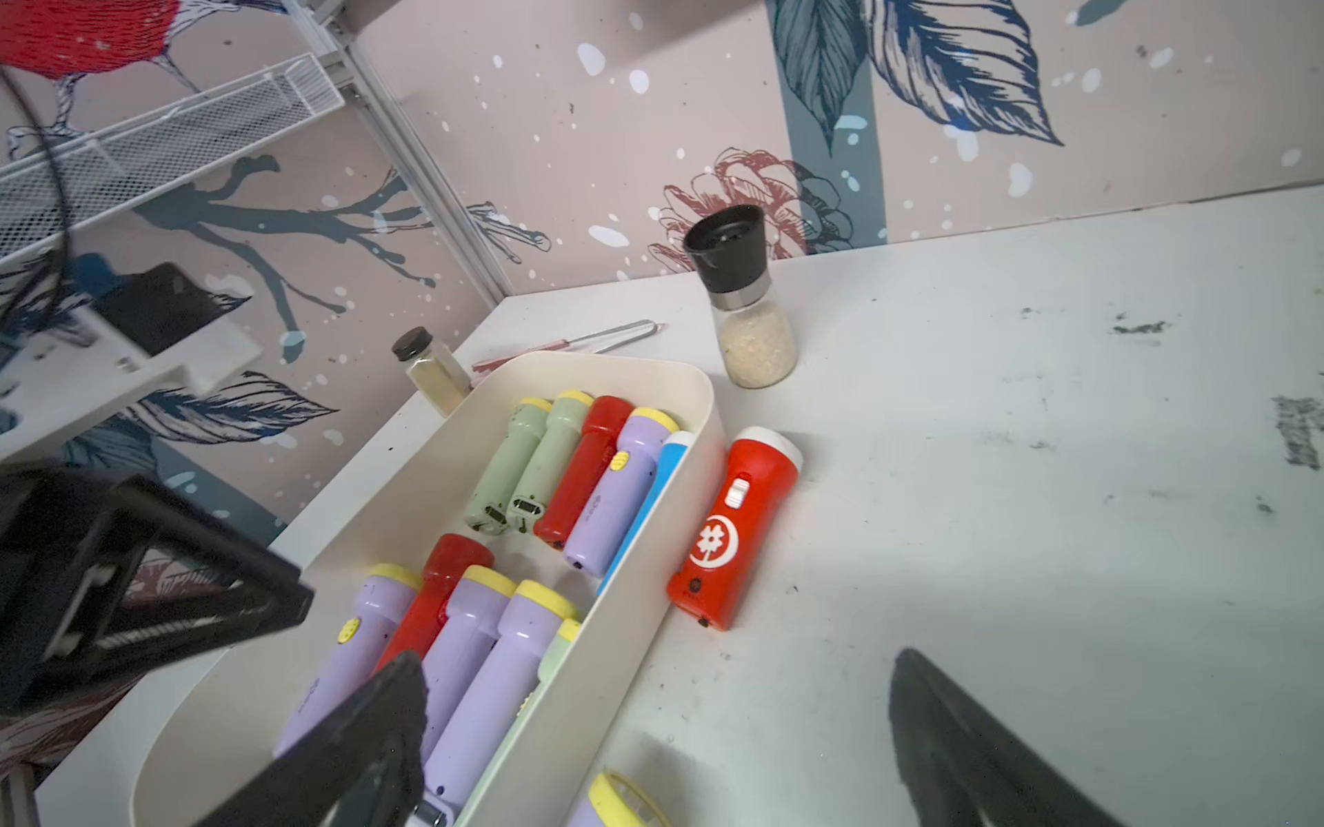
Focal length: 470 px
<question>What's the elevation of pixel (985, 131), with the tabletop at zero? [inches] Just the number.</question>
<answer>2.6</answer>
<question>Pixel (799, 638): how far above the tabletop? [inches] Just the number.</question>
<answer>0.0</answer>
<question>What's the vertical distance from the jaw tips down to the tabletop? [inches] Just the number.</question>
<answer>6.8</answer>
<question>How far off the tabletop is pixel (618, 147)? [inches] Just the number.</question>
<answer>5.7</answer>
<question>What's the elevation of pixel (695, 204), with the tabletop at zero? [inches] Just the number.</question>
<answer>2.4</answer>
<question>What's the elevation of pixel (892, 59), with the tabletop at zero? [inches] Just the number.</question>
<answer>5.6</answer>
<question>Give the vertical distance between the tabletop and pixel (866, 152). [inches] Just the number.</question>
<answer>2.9</answer>
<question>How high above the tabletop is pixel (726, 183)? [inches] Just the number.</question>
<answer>3.0</answer>
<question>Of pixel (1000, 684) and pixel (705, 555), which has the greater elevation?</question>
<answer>pixel (705, 555)</answer>
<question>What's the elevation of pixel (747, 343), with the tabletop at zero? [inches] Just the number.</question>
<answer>1.8</answer>
